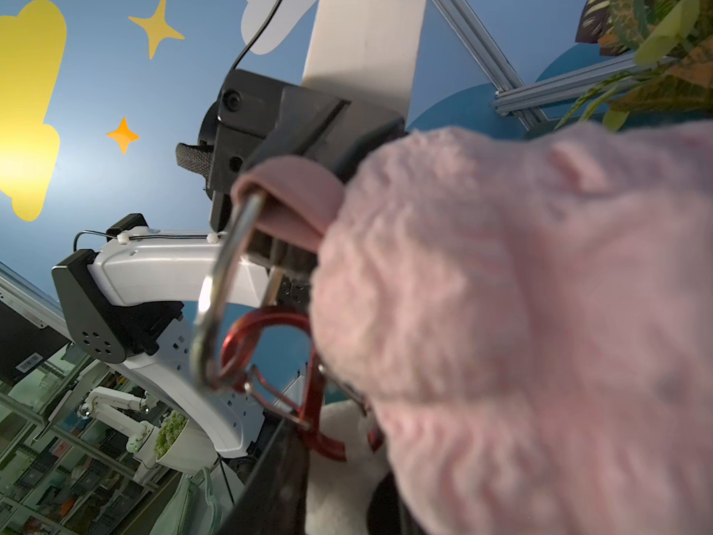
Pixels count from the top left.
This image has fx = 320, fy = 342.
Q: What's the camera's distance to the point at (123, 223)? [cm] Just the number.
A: 29.4
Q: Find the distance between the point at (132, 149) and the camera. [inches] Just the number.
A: 25.8
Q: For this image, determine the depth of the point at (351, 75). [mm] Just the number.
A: 130
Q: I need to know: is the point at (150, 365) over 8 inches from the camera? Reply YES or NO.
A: YES
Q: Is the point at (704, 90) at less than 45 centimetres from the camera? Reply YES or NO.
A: YES
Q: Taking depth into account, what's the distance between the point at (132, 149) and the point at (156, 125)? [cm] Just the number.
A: 7.0
